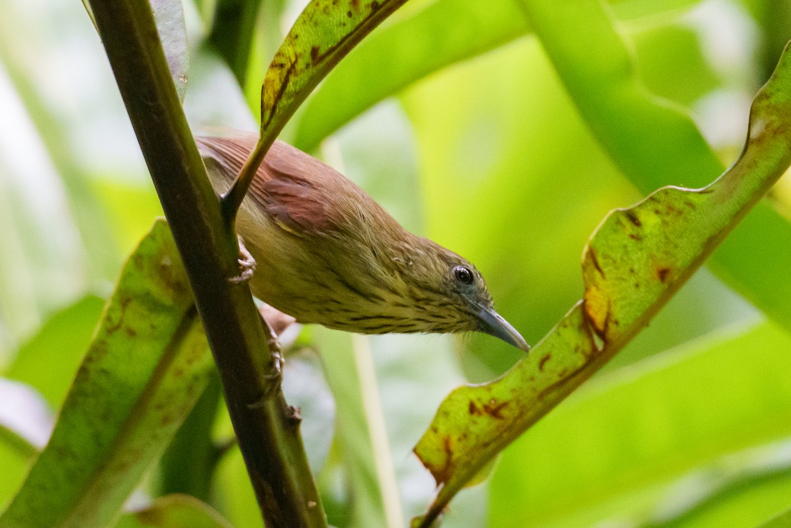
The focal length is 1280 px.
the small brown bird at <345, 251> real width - 3.6 cm
